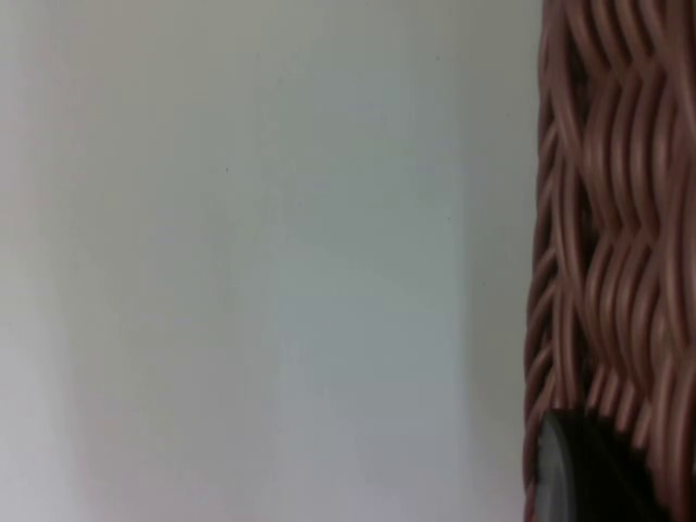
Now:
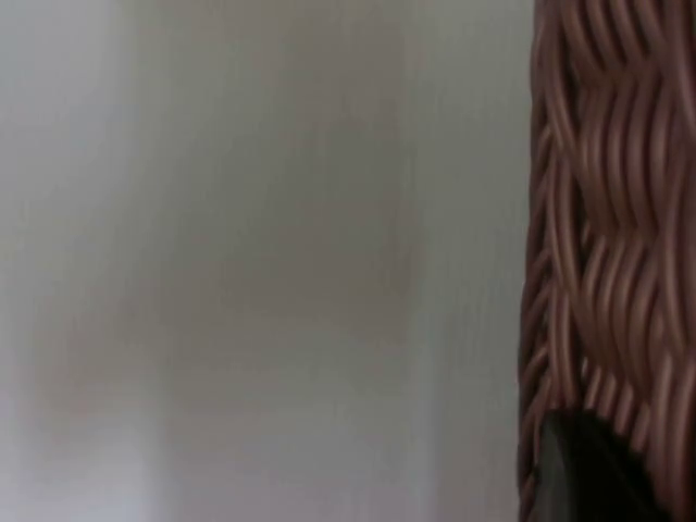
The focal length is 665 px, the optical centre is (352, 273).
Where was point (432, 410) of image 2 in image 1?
[460, 130]
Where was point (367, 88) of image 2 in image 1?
out of view
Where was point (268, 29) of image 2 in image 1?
out of view
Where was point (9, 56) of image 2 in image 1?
out of view
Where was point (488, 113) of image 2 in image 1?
out of view
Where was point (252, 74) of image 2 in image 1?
out of view
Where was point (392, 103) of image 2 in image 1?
out of view
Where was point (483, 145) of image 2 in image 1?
out of view
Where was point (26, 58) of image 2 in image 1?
out of view
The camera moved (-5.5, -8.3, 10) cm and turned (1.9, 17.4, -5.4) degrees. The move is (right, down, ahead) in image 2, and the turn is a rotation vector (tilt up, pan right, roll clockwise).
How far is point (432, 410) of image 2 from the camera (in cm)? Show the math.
Same point in image 1: (460, 130)
Lens distortion: small
Corrected for the turn = (460, 130) rotated by (-1.9, -17.4, 5.4) degrees = (269, 155)
Parallax in y = 155 - 410 = -255 px
Pixels from centre = 155 - 273 = -118 px
Depth = (focal length · move down - pixels from centre · move ahead) / parallax = (665 · (-8.3) - (-118) · 10) / (-255) = (-5519.5 - (-1180)) / (-255) = -4339.5 / (-255) = 17.0 cm
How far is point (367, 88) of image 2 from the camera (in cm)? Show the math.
Same point in image 1: out of view, so can't triangulate
Depth ≈ 14.8 cm
